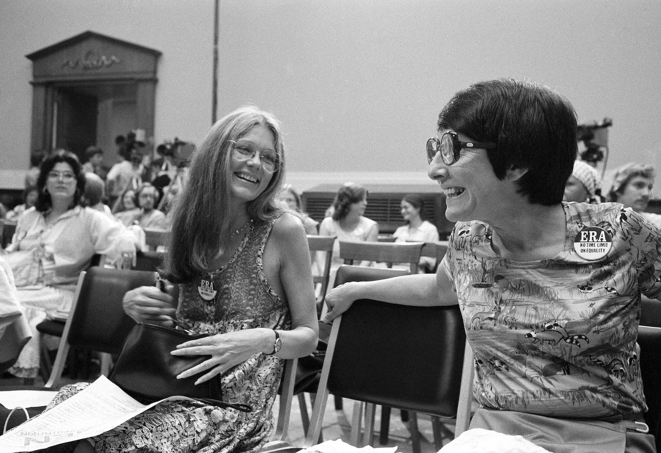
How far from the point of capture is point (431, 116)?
946 cm

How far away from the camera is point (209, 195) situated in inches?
63.6

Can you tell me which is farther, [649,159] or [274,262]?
[649,159]

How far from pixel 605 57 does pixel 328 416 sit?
731 cm

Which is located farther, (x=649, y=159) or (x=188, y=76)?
(x=188, y=76)

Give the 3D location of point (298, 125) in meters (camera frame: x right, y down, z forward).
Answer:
(-0.51, -1.63, 10.19)

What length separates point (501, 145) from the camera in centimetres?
105

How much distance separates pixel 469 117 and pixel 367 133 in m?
8.83

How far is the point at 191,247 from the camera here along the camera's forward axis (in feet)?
5.33

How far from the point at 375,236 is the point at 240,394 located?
4097 millimetres

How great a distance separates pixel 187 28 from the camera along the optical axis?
418 inches

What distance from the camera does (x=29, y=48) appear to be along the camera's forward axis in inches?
451

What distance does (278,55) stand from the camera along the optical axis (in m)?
10.2

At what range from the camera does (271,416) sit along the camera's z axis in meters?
1.56

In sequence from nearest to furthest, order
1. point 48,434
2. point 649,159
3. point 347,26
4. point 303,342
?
point 48,434, point 303,342, point 649,159, point 347,26

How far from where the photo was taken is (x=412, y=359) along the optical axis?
1.58m

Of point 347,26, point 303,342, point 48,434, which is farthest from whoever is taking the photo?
point 347,26

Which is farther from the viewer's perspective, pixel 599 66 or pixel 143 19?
pixel 143 19

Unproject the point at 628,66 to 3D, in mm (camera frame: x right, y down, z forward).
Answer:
(4000, -2154, 8484)

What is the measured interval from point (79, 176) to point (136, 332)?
7.26 feet

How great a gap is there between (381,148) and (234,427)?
854cm

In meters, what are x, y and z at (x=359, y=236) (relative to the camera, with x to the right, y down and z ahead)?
(0.25, 0.08, 5.50)

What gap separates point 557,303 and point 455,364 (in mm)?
530
